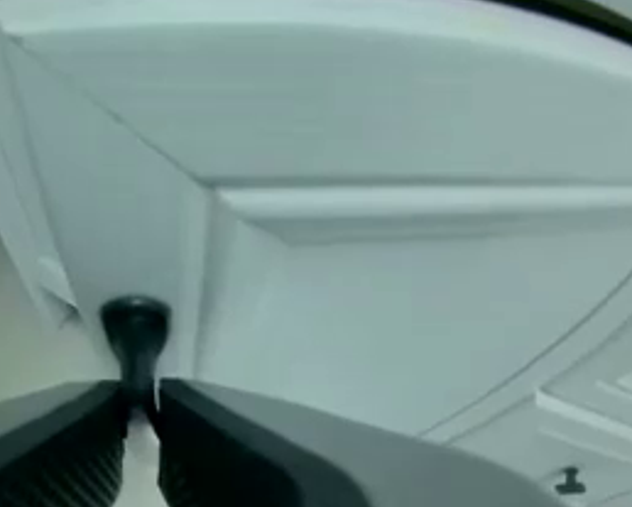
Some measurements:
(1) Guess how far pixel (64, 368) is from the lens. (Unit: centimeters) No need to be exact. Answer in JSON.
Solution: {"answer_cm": 56}
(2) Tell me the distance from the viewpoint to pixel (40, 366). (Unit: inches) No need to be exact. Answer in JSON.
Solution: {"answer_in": 21}
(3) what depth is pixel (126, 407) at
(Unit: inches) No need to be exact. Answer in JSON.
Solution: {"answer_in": 4}
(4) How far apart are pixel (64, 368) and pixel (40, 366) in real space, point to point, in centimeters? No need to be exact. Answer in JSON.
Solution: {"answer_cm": 5}
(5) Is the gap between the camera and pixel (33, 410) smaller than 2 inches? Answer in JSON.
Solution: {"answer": false}
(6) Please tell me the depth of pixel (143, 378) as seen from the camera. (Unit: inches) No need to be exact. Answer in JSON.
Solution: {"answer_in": 4}
